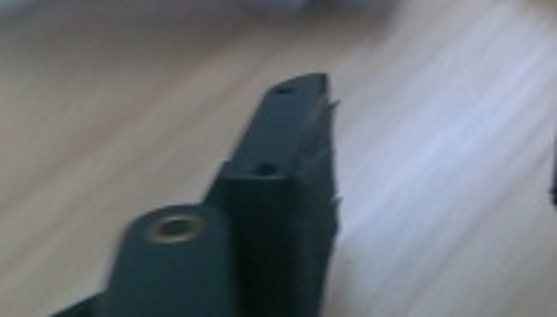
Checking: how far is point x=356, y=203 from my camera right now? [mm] Looks like 138 millimeters.
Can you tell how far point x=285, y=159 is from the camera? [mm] It's roughly 82 millimeters from the lens.
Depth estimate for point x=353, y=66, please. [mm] About 153 millimeters.
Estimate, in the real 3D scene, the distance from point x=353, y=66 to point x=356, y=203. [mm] Looks like 36 millimeters.
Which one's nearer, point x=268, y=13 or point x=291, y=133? I'd say point x=291, y=133.
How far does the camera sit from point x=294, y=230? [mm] Estimated at 80 millimeters.
